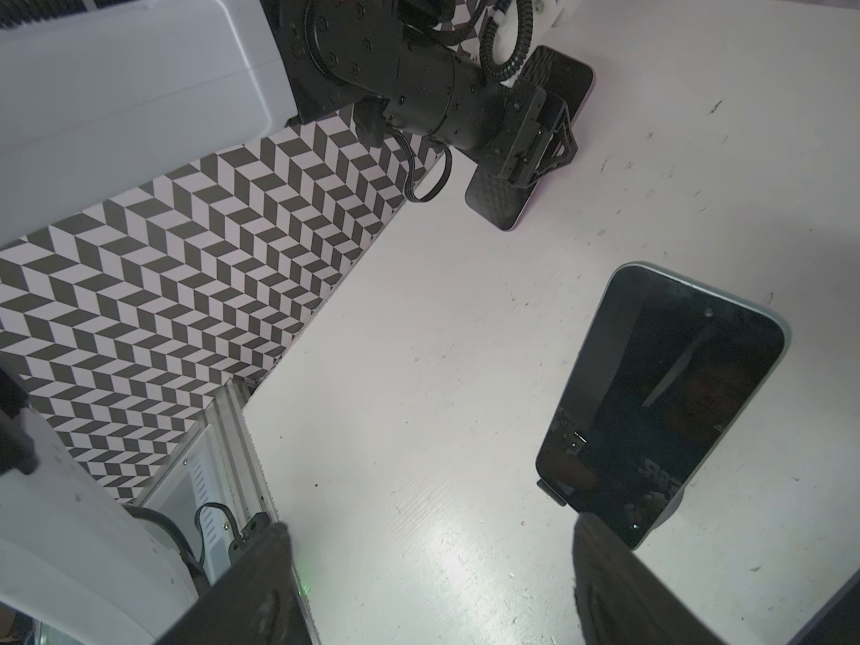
Range to the phone located at (682, 350) in inches? 6 inches
How long would the phone located at (682, 350) be if I held it up to a ruler in inches? 6 inches
